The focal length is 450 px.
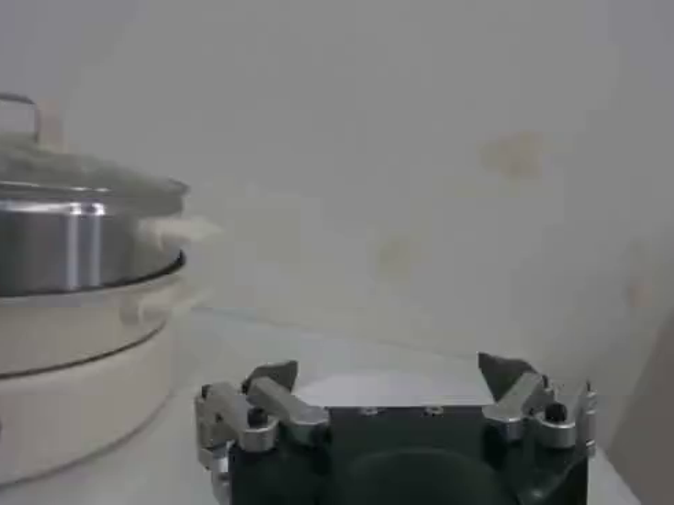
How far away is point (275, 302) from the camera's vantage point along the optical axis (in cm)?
73.1

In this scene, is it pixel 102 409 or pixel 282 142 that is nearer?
pixel 102 409

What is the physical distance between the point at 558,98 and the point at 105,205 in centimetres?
59.5

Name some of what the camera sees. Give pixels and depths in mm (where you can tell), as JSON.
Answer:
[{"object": "steamer", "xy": [24, 239], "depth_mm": 300}, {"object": "glass cover", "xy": [44, 168]}]

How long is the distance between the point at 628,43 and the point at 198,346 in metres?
0.728

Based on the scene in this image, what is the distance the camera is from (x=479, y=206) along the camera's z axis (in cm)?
66.4

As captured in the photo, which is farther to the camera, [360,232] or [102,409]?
[360,232]

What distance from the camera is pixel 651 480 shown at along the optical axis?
2.295 ft

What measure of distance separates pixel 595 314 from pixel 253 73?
25.34 inches

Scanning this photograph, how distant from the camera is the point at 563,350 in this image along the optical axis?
0.683m

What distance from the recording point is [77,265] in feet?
1.064

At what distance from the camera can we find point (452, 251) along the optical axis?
2.232ft

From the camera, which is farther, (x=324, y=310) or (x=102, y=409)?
(x=324, y=310)

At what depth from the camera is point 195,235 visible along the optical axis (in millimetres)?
369

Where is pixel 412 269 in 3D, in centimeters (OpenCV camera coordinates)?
(11.9, 2.7, 69.3)

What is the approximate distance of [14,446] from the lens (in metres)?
0.331

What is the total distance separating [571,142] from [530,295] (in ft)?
0.777

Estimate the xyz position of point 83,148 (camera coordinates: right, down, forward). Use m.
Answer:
(-0.408, -0.167, 0.750)
